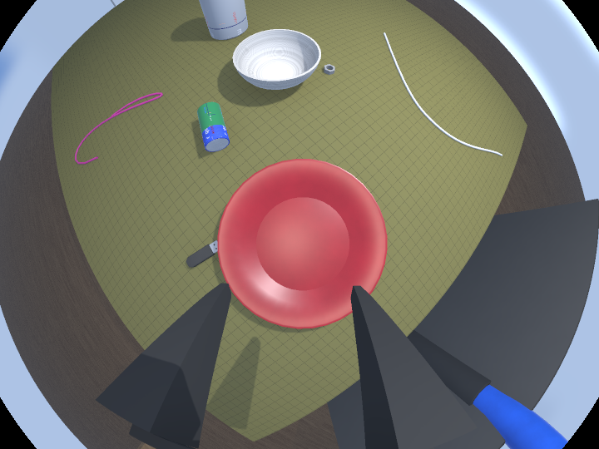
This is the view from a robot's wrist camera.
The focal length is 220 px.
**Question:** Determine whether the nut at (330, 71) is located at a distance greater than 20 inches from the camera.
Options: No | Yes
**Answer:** No

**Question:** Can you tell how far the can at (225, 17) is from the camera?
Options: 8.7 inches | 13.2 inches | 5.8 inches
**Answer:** 8.7 inches

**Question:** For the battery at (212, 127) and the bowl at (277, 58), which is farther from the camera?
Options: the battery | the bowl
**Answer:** the bowl

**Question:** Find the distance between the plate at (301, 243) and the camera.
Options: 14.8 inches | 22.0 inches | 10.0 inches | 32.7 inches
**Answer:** 10.0 inches

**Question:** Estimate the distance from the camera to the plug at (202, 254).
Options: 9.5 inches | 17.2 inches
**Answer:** 9.5 inches

